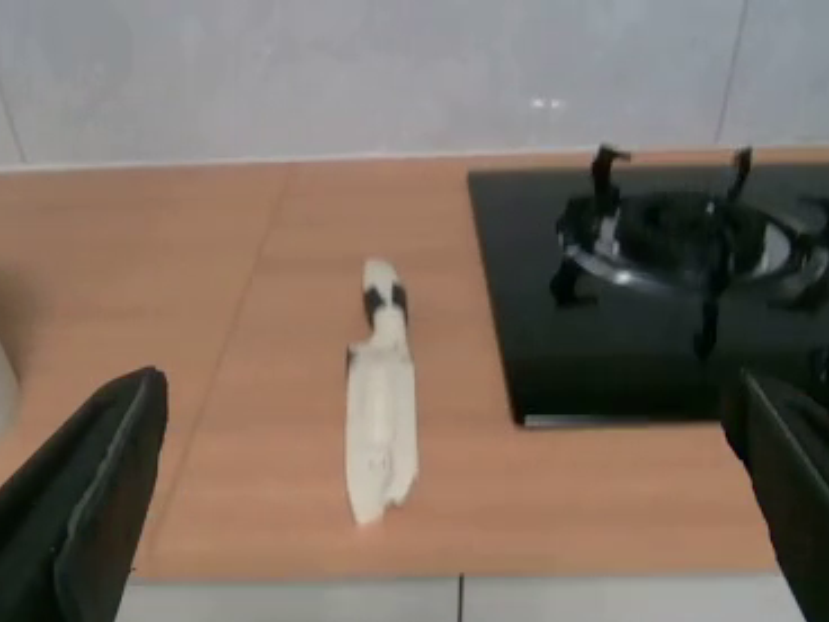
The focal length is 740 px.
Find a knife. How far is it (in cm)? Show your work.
Location: (379, 359)
Edge pixels: (348, 392), (413, 392)
Size in the image = 413 - 348 = 65 px
Actual size ~ 3.9 cm
Distance from the camera = focal length * actual size / size in the image = 740 * 3.9 / 65 = 44.4 cm
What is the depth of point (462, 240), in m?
0.606
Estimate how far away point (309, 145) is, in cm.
83.1
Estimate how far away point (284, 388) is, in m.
0.469
